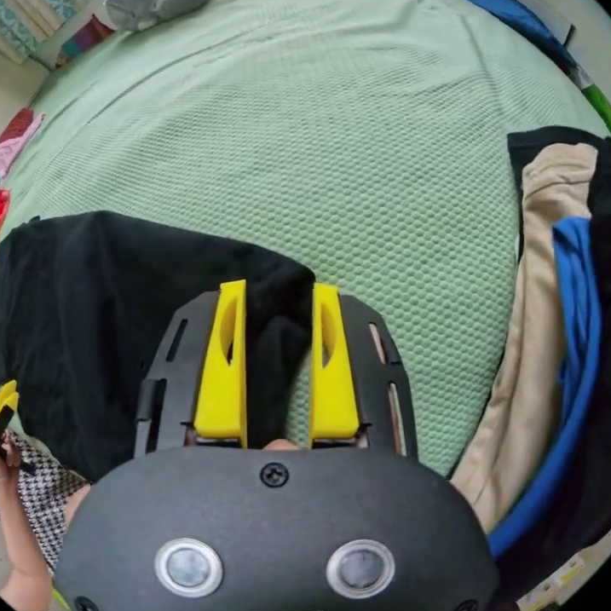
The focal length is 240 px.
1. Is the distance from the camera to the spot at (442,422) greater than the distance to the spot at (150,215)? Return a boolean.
False
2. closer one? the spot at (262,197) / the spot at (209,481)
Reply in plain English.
Pretty sure it's the spot at (209,481).
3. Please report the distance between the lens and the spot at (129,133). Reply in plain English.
I'd estimate 224 mm.
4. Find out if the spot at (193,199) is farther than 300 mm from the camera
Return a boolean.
False
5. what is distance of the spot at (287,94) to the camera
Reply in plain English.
It's roughly 200 mm from the lens.
